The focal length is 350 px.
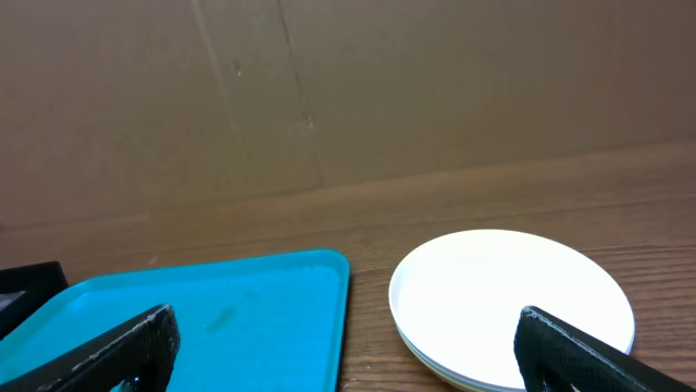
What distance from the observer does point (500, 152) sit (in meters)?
0.567

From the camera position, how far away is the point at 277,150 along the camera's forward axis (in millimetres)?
640

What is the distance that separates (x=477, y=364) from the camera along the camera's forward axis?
270mm

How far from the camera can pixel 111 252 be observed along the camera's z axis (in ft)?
1.978

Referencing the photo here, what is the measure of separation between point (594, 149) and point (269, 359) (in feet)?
1.805

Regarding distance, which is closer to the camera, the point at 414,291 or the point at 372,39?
the point at 414,291

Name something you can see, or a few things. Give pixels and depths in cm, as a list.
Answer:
- brown wall [325,88]: 58.0 cm

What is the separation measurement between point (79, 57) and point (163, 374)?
0.748 m

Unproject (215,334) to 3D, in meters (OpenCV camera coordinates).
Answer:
(-0.133, 0.145, 0.362)

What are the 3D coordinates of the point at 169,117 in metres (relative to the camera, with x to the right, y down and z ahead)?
(-0.324, -0.143, 0.648)

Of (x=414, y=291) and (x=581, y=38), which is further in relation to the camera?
(x=581, y=38)

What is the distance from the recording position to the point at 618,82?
0.495 metres

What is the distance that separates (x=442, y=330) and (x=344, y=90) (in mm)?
403

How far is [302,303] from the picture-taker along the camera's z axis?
0.377 meters

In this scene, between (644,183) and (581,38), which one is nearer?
(644,183)

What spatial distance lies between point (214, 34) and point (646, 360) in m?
0.659

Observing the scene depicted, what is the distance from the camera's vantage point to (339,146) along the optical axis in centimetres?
61.5

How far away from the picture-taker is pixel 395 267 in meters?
0.403
